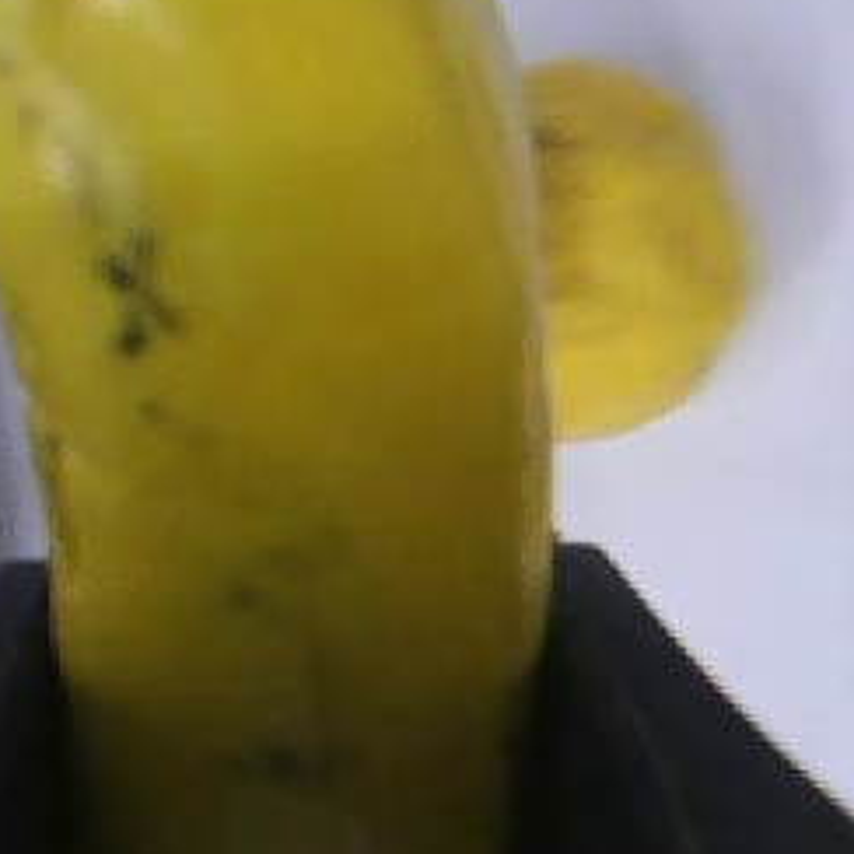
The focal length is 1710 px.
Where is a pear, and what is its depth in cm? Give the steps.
Location: (635, 246)
Opposite edges: (633, 71), (661, 417)
Size in pixels = sqrt((661 - 633)^2 + (417 - 71)^2) = 347 px
True size: about 6.1 cm
Distance = focal length * true size / size in pixels = 1710 * 6.1 / 347 = 30.1 cm
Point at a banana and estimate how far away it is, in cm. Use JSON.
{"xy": [229, 295], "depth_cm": 8.3}
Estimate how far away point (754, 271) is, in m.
0.33
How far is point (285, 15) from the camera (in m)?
0.08
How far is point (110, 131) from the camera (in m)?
0.08
